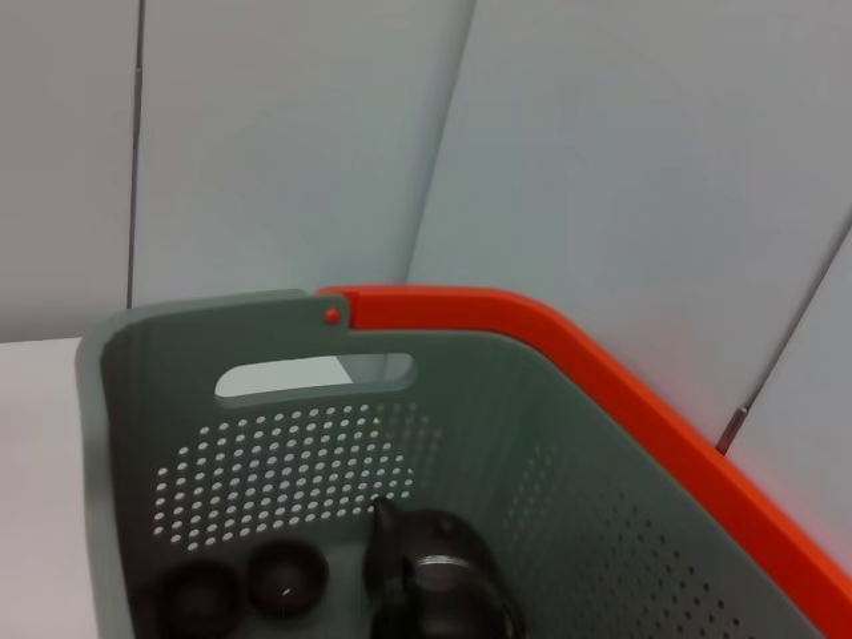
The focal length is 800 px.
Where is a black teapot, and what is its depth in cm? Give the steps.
Location: (433, 582)
Endpoints: (364, 568), (495, 568)
Span in the image = 495 − 364 = 131 px
Actual span ≈ 8.0 cm
Depth = focal length × actual span ÷ span in the image = 800 × 8.0 ÷ 131 = 48.9 cm
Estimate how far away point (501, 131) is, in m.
0.586
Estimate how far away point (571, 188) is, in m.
0.508
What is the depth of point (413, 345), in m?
0.443
